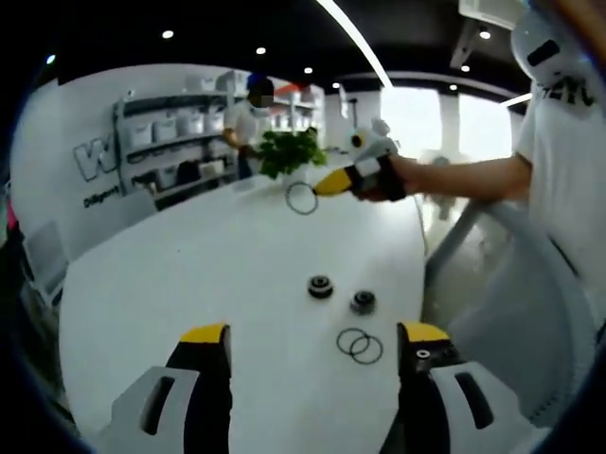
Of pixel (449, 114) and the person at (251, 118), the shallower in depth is the person at (251, 118).
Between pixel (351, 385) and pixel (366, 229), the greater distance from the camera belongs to pixel (366, 229).
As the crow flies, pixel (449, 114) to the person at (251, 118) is 474.8cm.
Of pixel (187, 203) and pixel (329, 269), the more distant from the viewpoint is pixel (187, 203).
